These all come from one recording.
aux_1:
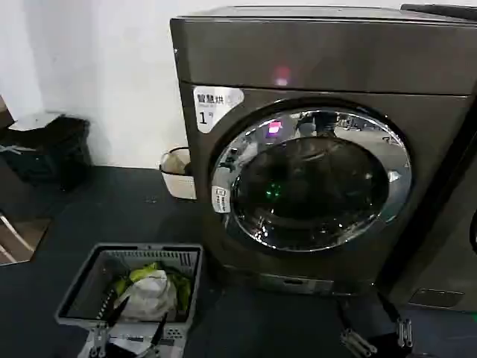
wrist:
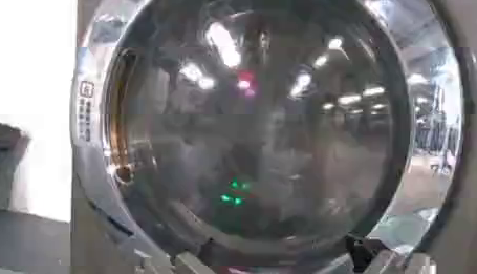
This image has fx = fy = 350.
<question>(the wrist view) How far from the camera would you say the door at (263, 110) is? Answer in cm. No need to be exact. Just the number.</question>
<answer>51</answer>
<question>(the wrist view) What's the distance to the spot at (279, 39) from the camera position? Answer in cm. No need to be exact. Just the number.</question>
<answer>50</answer>
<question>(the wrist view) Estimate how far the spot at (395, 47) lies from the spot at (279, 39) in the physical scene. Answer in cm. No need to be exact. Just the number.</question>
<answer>16</answer>
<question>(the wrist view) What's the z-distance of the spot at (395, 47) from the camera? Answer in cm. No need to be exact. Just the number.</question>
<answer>44</answer>
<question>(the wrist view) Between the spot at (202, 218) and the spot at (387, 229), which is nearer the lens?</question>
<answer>spot at (387, 229)</answer>
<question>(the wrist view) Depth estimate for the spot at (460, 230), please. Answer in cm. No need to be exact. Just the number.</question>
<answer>45</answer>
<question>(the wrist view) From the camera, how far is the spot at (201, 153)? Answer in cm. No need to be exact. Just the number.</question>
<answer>55</answer>
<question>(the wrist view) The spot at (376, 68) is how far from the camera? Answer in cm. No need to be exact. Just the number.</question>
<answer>46</answer>
